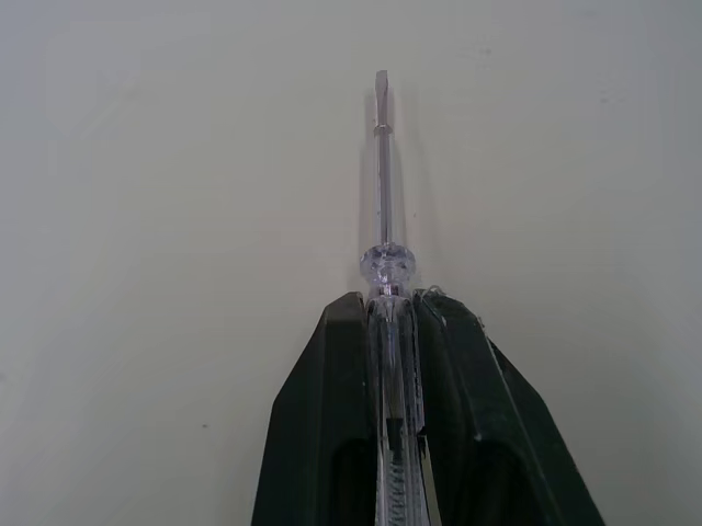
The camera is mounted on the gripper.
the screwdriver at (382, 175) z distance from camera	4.6 inches
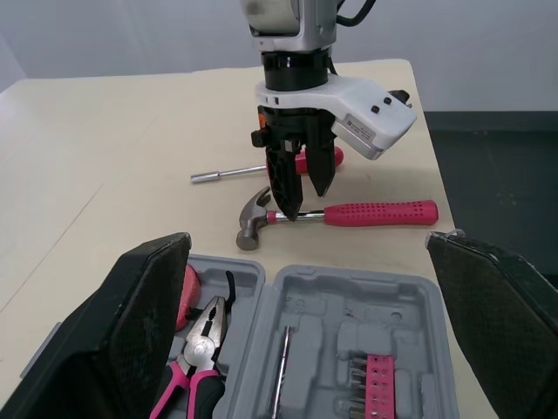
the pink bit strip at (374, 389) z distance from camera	7.8 inches
